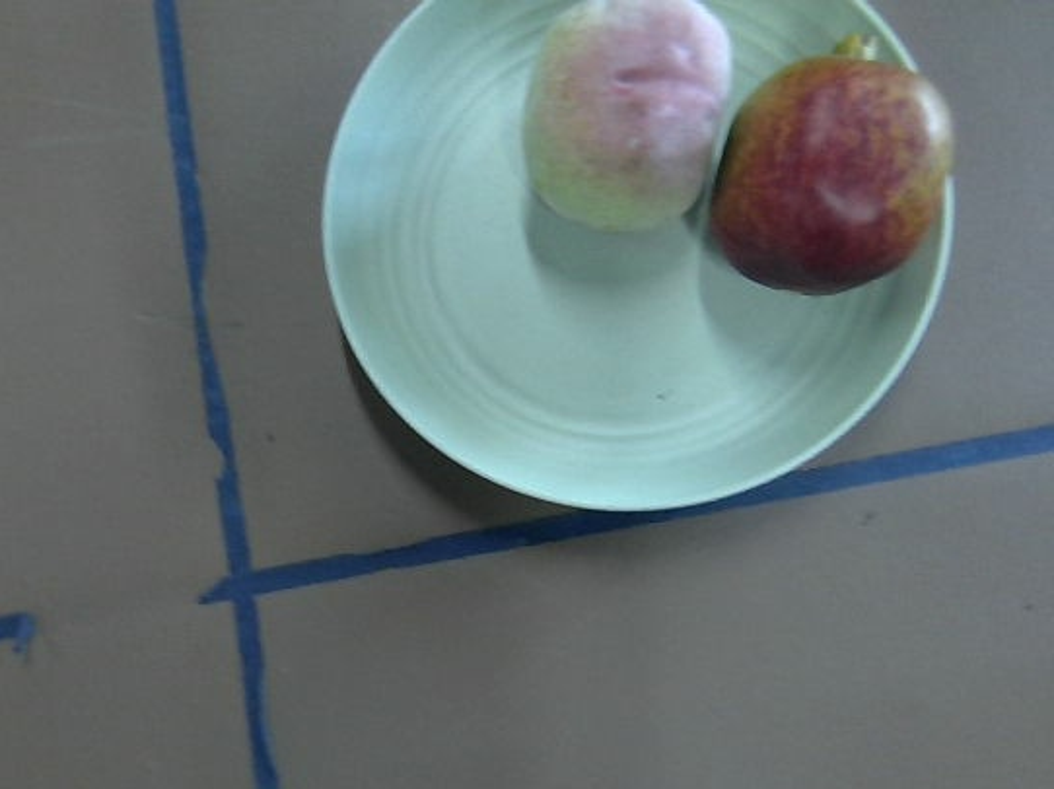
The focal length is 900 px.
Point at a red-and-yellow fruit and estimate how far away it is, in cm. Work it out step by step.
Pixel: (833, 173)
Endpoints: (729, 141), (944, 192)
Apparent size = √((944 − 729)² + (192 − 141)²) = 221 px
True size ≈ 6.9 cm
Distance = focal length × true size ÷ apparent size = 900 × 6.9 ÷ 221 = 28.1 cm
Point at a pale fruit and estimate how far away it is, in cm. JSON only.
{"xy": [629, 105], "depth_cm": 29.4}
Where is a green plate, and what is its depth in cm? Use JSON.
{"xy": [491, 329], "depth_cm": 35.8}
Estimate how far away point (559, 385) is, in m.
0.353
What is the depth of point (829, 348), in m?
0.334
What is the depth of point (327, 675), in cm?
35.9
